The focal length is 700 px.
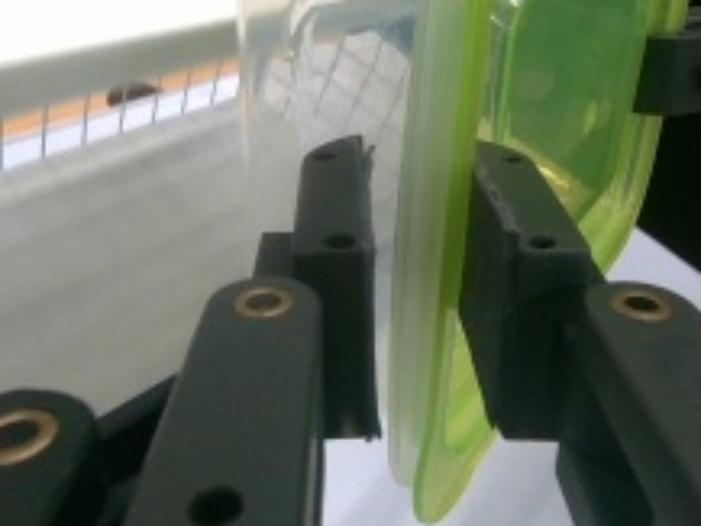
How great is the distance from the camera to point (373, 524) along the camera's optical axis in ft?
1.086

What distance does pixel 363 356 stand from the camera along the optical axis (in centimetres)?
8.8

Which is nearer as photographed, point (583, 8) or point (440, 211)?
point (440, 211)

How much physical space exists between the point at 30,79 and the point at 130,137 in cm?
9.9

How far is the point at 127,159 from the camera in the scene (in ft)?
1.366

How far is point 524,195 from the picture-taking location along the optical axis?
9.5 centimetres

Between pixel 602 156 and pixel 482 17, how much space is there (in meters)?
0.129

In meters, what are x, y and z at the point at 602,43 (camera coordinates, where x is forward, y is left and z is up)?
(0.194, -0.072, 0.062)

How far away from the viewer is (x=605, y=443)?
78mm

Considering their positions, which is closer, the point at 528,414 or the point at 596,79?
the point at 528,414

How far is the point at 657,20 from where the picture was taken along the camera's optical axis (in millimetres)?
195

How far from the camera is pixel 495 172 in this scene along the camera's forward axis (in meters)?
0.101

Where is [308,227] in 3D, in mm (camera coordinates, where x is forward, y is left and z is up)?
(90, 5, 5)

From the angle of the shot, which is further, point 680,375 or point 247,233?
point 247,233

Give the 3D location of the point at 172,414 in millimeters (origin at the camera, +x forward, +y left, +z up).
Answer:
(62, 15, -13)

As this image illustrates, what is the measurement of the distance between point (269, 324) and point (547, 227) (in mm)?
37

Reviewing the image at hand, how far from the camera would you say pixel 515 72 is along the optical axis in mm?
193

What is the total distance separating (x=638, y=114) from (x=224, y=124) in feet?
1.042

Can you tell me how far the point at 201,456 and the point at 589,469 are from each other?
0.153ft

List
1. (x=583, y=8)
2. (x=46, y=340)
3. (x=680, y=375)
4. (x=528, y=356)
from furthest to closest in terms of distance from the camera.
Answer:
(x=46, y=340), (x=583, y=8), (x=528, y=356), (x=680, y=375)

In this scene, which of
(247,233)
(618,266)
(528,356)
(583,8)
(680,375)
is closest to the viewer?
(680,375)

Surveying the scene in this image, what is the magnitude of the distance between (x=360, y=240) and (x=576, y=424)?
34mm

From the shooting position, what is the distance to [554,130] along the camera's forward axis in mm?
202
